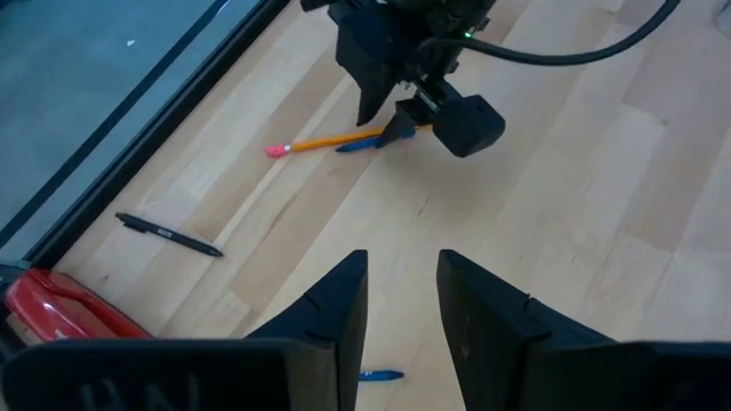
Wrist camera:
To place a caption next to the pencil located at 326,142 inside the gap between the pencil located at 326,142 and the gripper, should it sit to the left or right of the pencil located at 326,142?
Right

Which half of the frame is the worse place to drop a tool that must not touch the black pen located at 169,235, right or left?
Left

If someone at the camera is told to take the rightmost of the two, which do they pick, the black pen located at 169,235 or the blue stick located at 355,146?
The blue stick

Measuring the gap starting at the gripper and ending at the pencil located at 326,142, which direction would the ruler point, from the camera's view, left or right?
Left

